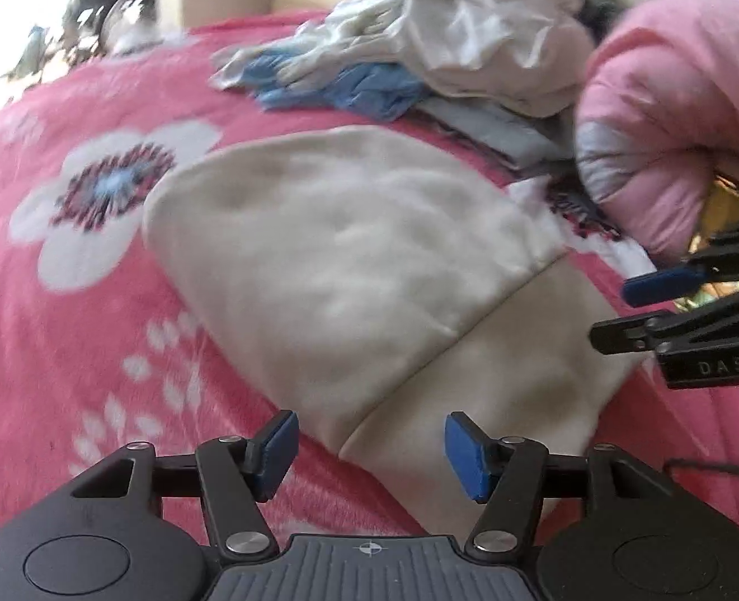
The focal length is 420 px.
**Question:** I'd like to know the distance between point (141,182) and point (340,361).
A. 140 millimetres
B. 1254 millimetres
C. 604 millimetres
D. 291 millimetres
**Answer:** D

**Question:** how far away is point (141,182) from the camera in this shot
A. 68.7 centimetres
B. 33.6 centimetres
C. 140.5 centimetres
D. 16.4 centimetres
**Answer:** B

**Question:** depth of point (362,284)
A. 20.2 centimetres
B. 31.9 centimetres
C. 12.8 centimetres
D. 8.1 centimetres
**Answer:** A

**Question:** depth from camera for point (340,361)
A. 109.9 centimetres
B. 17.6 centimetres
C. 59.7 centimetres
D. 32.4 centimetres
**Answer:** B

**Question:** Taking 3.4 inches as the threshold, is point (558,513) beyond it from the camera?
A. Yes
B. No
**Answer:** A

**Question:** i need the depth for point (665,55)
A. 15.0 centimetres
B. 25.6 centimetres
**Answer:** B

